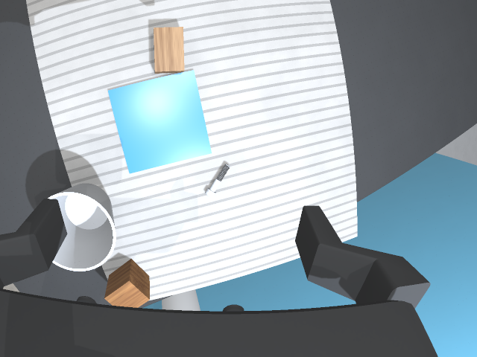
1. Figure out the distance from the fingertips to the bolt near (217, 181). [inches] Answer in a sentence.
The bolt near (217, 181) is located 10.5 inches from the end effector's fingertips.
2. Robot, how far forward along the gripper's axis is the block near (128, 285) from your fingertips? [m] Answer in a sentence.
To be level with the block near (128, 285), the gripper must still advance 0.147 metres.
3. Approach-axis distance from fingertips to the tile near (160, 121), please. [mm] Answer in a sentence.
The along-axis distance from the fingertips to the tile near (160, 121) works out to 249 millimetres.
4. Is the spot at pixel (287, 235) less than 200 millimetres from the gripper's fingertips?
no
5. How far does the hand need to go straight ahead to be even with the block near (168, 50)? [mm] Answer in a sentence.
Measured along the approach axis, the fingertips are short of the block near (168, 50) by 248 millimetres.
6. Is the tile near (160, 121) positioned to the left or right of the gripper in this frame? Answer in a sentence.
Relative to the end effector, the tile near (160, 121) falls on the left.
